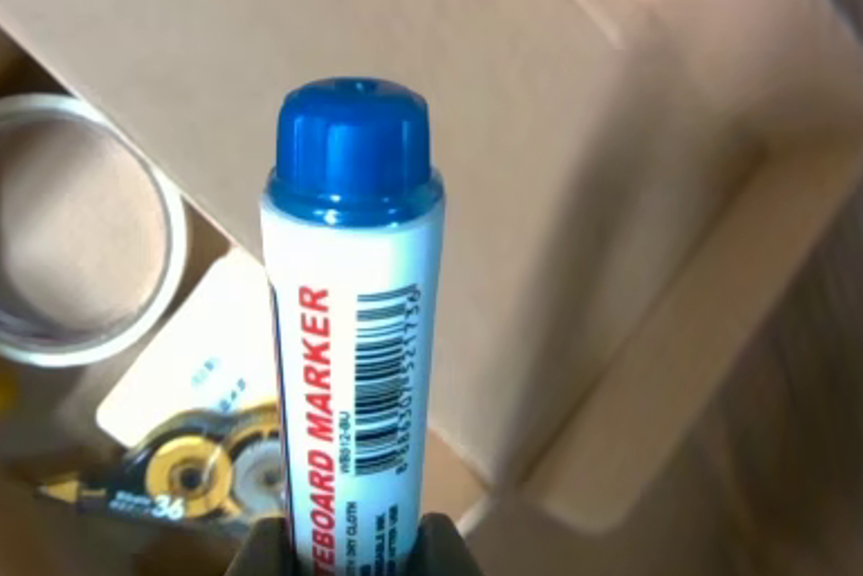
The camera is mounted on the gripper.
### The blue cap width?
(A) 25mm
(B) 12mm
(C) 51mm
B

